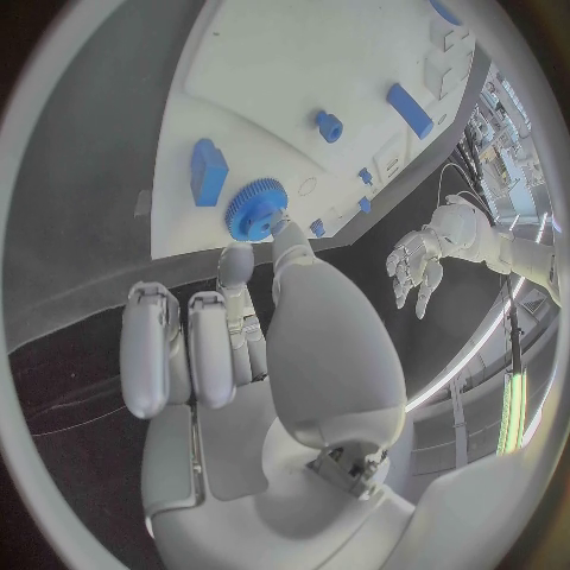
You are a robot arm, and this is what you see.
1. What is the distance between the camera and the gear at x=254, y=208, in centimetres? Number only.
12.6
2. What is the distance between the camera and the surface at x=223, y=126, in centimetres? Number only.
6.9
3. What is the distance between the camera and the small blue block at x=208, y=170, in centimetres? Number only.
6.3
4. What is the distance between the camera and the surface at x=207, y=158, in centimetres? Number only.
6.4
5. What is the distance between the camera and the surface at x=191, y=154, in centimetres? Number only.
7.2
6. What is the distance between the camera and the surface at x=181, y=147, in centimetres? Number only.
6.5
